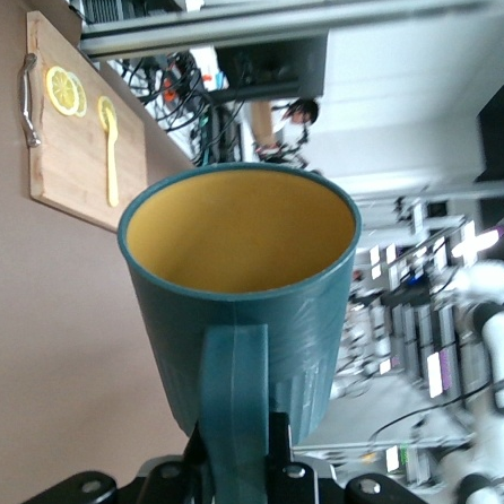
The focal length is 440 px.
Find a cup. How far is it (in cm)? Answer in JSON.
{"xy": [237, 250], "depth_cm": 17.9}
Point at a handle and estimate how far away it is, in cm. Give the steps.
Location: (233, 399)
Edges: (199, 419), (267, 419)
Apparent size = 267 - 199 = 68 px
Real size ~ 1.7 cm
Distance = focal length * real size / apparent size = 440 * 1.7 / 68 = 11.0 cm
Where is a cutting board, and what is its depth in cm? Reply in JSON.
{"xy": [69, 170], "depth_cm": 57.8}
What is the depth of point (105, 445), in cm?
63.8
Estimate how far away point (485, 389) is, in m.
0.973
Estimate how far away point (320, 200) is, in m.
0.161
